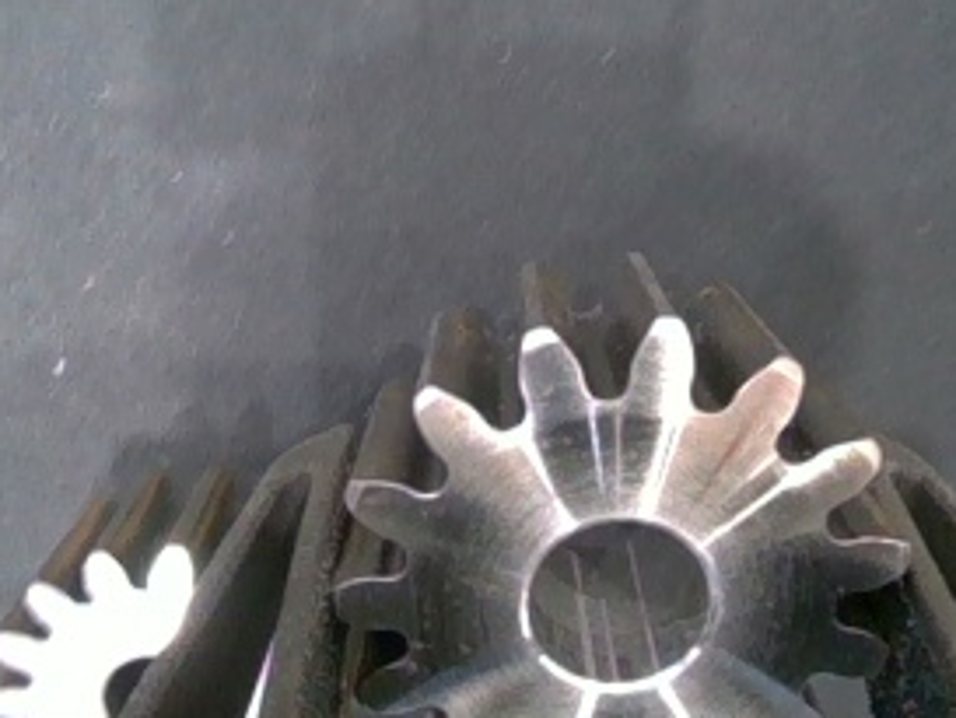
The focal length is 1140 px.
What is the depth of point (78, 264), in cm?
13.7
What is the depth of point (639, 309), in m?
0.105
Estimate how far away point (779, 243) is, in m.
0.137
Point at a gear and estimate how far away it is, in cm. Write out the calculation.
Pixel: (621, 586)
Opposite edges: (381, 706), (866, 441)
Apparent size = sqrt((866 - 381)^2 + (706 - 441)^2) = 553 px
Actual size ≈ 4.8 cm
Distance from the camera = focal length * actual size / apparent size = 1140 * 4.8 / 553 = 9.9 cm
